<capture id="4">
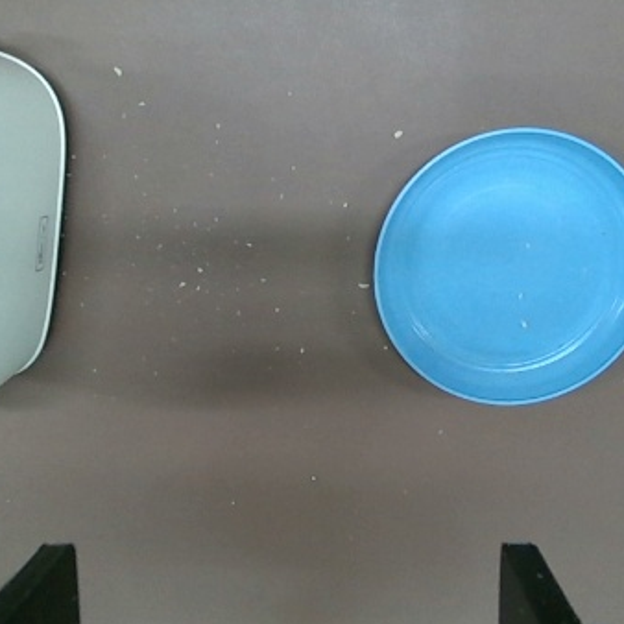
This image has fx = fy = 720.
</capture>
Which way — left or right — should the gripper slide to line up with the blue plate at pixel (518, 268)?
right
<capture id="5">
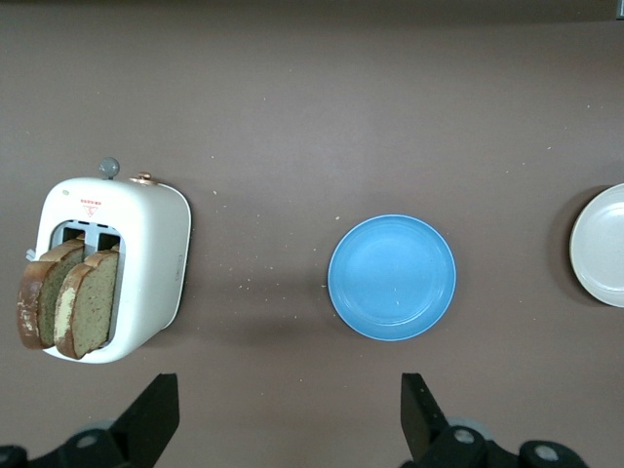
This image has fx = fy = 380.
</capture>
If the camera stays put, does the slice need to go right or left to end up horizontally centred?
right
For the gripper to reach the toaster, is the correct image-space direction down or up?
up
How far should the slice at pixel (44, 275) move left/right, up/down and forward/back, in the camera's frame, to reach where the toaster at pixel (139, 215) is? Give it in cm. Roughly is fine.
right by 7; up by 6; forward by 6
